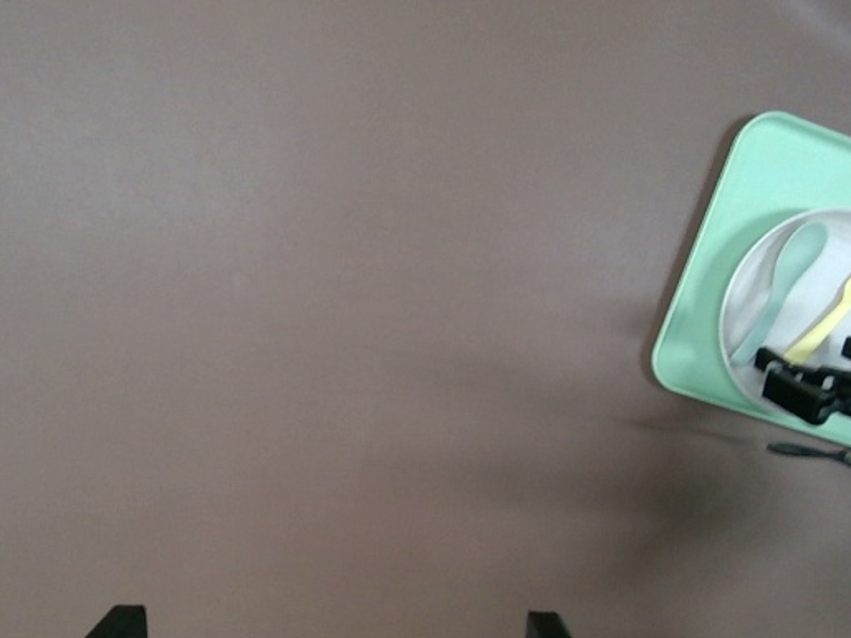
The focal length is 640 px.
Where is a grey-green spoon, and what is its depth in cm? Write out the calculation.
Pixel: (805, 244)
Endpoints: (730, 360), (819, 223)
Size in pixels = √((819 - 730)² + (360 - 223)²) = 163 px
Actual size ≈ 14.8 cm
Distance = focal length · actual size / size in pixels = 640 · 14.8 / 163 = 58.1 cm
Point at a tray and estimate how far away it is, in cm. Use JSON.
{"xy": [790, 166], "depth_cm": 59.4}
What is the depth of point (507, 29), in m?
0.56
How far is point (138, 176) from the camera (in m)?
0.56
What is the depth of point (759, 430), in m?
0.64
